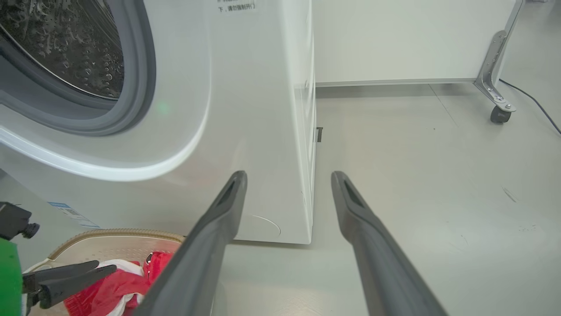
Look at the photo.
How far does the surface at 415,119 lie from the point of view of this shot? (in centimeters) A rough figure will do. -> 75 cm from the camera.
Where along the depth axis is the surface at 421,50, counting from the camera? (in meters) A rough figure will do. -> I'd say 0.71 m.
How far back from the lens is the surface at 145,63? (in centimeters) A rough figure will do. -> Approximately 23 cm.
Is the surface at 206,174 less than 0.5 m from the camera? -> Yes
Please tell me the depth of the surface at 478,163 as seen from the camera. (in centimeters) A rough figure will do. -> Around 57 cm.
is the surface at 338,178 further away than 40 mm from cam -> Yes
